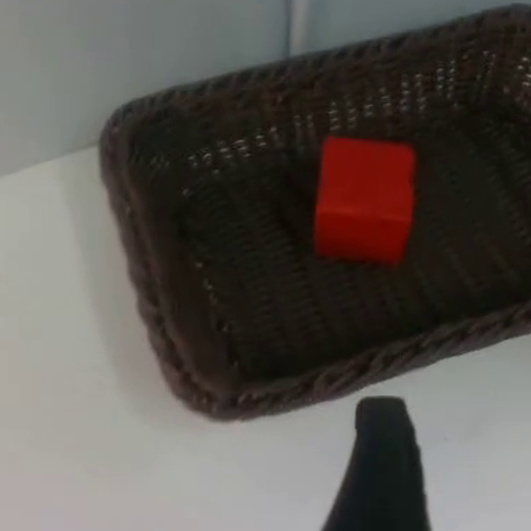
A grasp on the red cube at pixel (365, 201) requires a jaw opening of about 5.1cm.
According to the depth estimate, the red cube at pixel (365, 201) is 44.5cm from the camera.
